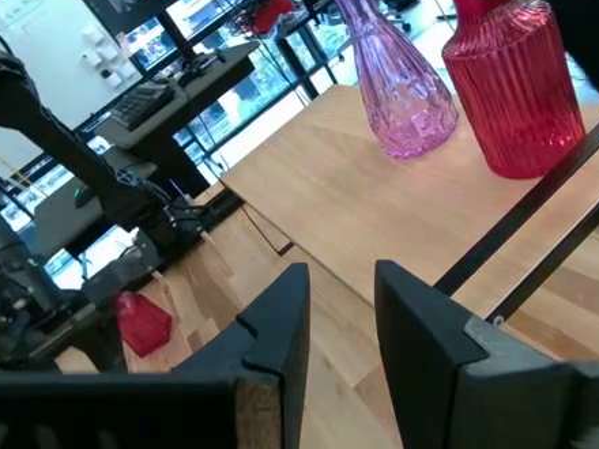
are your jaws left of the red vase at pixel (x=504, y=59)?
yes
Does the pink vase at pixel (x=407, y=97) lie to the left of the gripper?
no
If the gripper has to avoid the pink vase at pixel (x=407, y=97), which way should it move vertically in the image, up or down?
down
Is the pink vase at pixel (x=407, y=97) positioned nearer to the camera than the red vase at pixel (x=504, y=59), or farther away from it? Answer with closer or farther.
farther
